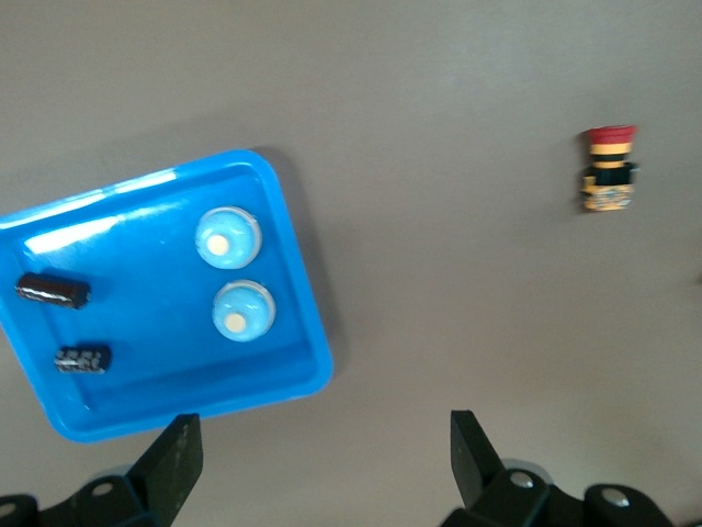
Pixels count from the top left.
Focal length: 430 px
the point at (x=33, y=402) depth from viewpoint (centimetres): 51
shallower of the point at (x=212, y=425) and the point at (x=547, y=238): point at (x=547, y=238)
measured depth of the point at (x=21, y=123) (centimetres): 43
the point at (x=212, y=425) ↔ the point at (x=21, y=123) distance (centimetres): 38
spatial distance the point at (x=566, y=345) to the point at (x=33, y=402) (centimetres): 63
lens-to-point at (x=566, y=345) distance (centimetres): 47
the point at (x=597, y=118) z distance from camera (centimetres): 41
